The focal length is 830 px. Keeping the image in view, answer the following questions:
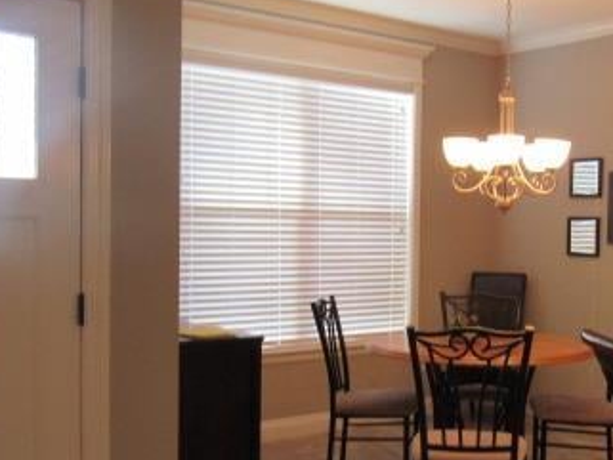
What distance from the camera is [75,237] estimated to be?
9.08 ft

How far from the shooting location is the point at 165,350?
2.93 metres

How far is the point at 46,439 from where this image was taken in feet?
8.98

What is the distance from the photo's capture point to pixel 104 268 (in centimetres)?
280

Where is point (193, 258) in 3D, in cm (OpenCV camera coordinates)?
(-63, 17, 483)

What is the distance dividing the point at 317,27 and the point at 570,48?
1.74m

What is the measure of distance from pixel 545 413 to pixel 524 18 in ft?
8.75

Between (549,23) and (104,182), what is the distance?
3.65m

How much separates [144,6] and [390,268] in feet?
10.4

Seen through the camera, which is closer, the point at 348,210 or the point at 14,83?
the point at 14,83

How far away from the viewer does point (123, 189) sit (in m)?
2.85

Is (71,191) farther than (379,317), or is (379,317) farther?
(379,317)

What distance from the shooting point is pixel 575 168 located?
5.43 meters

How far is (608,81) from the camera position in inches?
207

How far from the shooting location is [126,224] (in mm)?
2857

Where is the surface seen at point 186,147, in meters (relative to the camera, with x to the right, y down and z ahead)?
(-0.67, -0.46, 4.82)

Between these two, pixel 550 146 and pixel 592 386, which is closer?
pixel 550 146

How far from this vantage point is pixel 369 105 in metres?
5.52

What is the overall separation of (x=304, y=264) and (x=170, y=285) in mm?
2351

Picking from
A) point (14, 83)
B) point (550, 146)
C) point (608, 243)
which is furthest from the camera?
point (608, 243)

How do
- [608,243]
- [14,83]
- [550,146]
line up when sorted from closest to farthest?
[14,83], [550,146], [608,243]

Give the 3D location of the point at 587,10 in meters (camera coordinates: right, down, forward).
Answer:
(1.73, -1.36, 5.00)

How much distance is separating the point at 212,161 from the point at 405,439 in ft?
6.47
